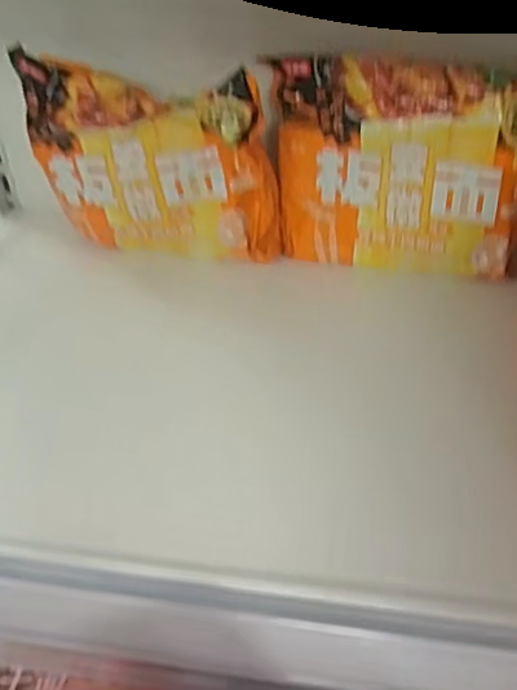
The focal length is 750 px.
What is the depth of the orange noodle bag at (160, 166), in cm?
48.9
